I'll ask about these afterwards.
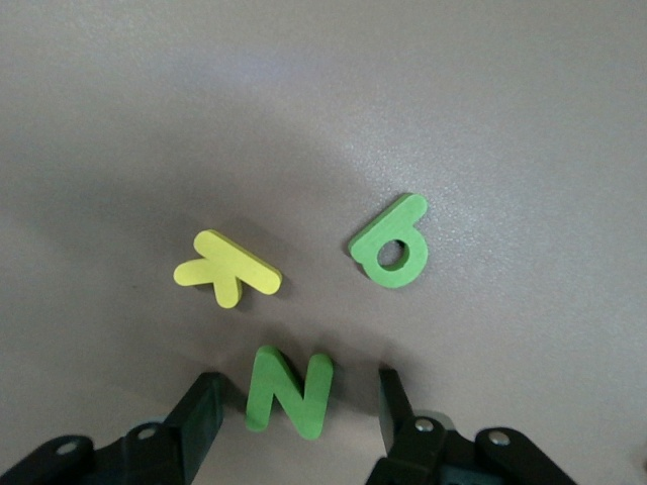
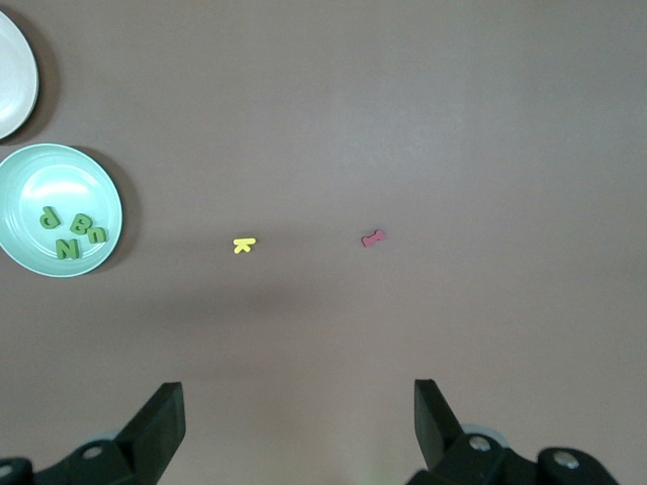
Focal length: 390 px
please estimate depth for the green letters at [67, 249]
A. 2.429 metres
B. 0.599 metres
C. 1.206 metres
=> B
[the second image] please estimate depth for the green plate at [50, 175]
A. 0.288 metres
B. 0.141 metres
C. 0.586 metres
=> C
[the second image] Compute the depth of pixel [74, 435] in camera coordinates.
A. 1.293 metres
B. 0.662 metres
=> B
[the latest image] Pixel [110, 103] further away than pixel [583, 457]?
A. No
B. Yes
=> B
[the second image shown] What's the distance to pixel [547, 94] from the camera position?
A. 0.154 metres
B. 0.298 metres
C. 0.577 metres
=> C
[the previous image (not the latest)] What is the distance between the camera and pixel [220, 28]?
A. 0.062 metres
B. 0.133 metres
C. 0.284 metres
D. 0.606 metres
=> B
